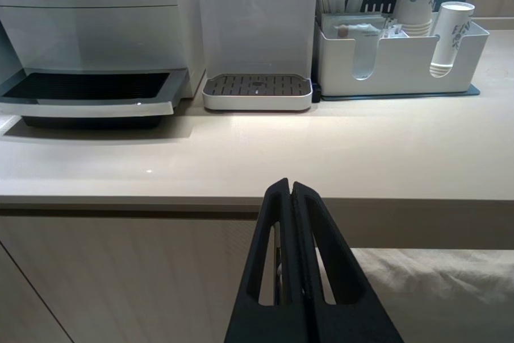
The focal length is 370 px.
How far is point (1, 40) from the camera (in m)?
0.636
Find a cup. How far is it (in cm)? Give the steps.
Pixel: (446, 52)
Edge pixels: (433, 30), (461, 39)
Size in pixels = √((461 − 433)² + (39 − 30)²) = 29 px
True size ≈ 4.7 cm
Depth = focal length × true size ÷ size in pixels = 370 × 4.7 ÷ 29 = 60.0 cm
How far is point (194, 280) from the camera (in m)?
0.576
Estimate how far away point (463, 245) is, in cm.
51.1
